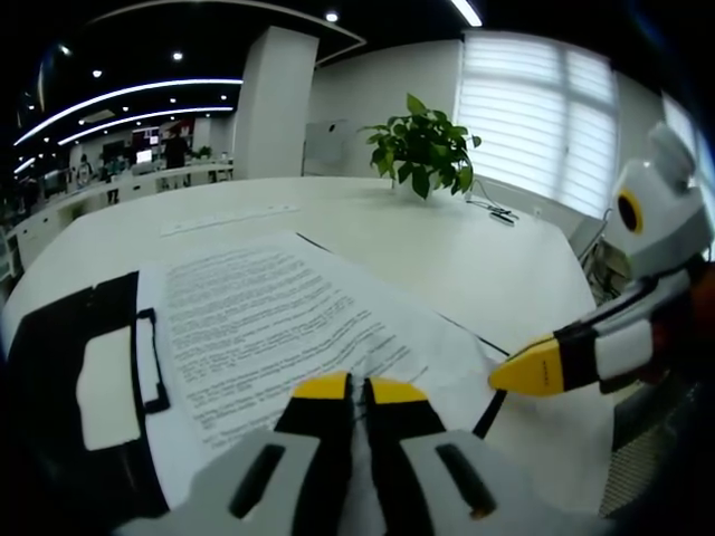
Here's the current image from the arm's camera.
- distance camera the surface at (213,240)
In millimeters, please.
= 285
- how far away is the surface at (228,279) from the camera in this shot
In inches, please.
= 7.3
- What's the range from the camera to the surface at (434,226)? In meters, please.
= 0.483
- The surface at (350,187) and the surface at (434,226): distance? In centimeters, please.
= 48.0
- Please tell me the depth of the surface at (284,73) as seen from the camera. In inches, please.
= 76.1
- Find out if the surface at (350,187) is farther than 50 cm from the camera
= Yep.
